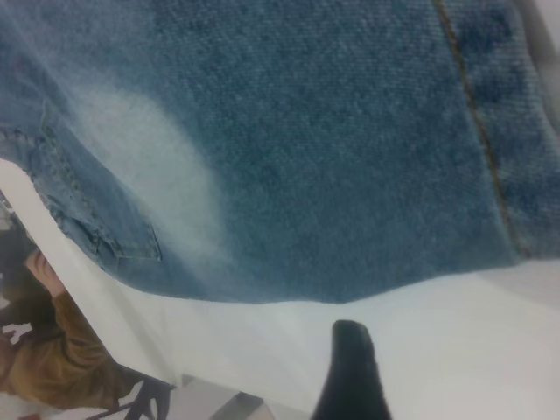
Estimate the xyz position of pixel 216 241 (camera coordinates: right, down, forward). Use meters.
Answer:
(-0.025, 0.012, 0.230)

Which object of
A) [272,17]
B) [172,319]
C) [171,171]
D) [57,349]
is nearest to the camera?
[272,17]

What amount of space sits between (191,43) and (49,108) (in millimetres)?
201

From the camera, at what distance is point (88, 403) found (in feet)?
6.480

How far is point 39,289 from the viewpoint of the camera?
2110mm

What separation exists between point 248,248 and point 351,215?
0.061 m

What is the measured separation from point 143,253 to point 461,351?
0.229 m

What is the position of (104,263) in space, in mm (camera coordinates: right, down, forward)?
(-141, 40, 442)

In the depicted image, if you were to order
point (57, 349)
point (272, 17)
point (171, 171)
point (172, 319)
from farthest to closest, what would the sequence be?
point (57, 349)
point (172, 319)
point (171, 171)
point (272, 17)

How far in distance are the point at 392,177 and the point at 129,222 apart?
0.804 feet

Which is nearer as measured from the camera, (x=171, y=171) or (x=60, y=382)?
(x=171, y=171)

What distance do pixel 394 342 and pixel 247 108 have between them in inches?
4.60

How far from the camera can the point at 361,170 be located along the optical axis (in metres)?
0.153

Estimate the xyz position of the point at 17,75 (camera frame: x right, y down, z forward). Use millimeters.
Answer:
(-144, -78, 300)

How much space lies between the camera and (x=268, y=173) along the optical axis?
176 mm

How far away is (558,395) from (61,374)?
6.309 ft

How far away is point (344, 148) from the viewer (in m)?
0.152

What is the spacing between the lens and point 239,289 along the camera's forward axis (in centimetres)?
25.1

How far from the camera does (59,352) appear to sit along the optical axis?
5.988 ft

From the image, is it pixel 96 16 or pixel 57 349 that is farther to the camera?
pixel 57 349

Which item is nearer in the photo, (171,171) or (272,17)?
(272,17)

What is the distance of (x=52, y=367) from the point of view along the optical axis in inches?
72.09

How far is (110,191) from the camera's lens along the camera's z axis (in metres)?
0.356
